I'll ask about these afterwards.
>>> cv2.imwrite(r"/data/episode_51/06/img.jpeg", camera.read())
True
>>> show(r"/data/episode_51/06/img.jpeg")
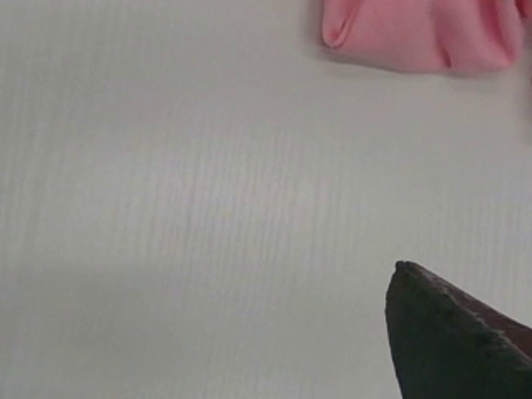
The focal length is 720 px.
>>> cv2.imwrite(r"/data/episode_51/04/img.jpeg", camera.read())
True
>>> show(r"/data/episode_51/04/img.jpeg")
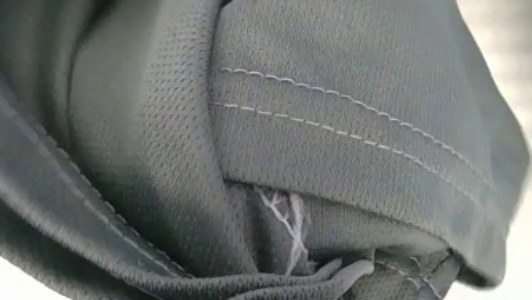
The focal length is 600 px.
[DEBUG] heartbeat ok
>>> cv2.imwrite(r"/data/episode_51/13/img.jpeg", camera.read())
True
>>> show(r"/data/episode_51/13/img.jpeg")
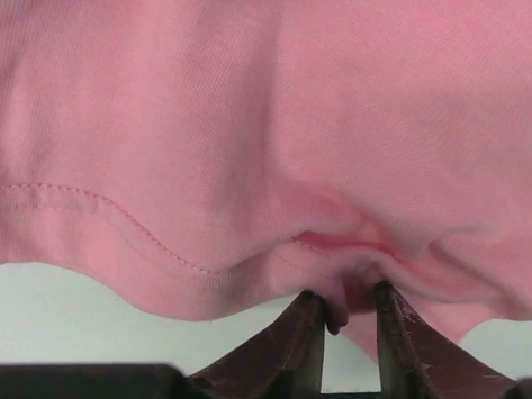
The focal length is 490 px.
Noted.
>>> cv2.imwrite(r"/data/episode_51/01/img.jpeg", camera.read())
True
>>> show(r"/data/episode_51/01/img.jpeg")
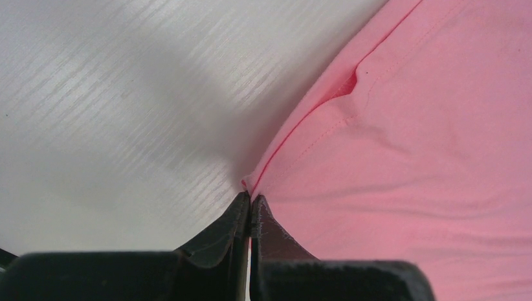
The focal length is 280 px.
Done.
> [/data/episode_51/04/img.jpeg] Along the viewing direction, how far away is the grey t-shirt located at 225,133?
11.6 centimetres
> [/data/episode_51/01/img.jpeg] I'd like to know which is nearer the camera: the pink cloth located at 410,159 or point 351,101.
point 351,101
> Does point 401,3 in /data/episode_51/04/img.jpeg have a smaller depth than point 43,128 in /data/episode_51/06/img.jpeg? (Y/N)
Y
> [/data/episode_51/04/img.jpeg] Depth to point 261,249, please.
11.6 centimetres
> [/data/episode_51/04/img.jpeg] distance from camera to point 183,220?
11.0 centimetres
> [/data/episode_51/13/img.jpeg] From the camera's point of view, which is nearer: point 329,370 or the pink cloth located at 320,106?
the pink cloth located at 320,106
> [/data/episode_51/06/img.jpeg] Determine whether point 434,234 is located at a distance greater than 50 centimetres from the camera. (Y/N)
N
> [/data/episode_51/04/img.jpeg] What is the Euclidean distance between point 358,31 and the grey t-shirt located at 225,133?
3.8 centimetres
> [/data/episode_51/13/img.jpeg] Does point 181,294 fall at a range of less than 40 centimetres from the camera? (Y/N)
Y
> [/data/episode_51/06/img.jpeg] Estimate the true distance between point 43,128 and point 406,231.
15.6 centimetres
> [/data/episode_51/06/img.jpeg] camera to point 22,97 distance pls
25.4 centimetres
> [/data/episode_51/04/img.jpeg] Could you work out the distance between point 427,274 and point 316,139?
3.8 centimetres
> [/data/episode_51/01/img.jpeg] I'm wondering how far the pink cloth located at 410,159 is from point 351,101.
6.9 centimetres
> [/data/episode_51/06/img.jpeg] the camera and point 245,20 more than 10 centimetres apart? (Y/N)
Y
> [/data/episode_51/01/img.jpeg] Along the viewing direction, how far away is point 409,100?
18.1 centimetres
